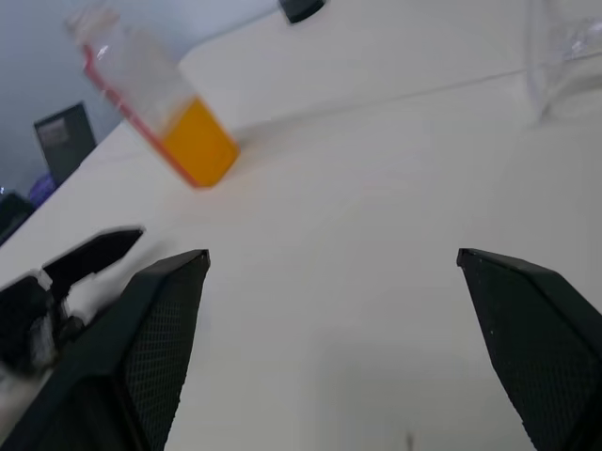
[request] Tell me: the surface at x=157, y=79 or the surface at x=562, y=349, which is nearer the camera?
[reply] surface at x=562, y=349
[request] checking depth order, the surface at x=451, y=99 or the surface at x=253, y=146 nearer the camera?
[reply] surface at x=451, y=99
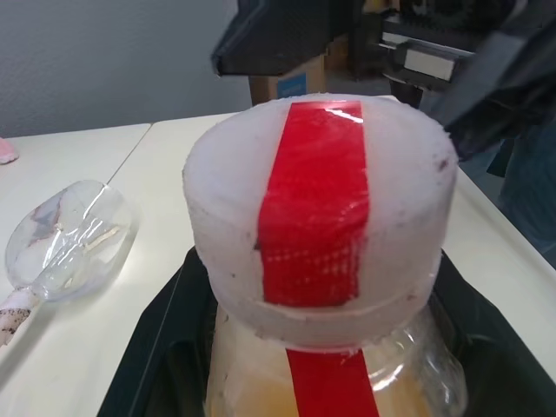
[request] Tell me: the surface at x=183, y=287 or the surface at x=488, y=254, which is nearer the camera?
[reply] surface at x=183, y=287
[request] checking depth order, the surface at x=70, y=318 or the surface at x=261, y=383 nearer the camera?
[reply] surface at x=261, y=383
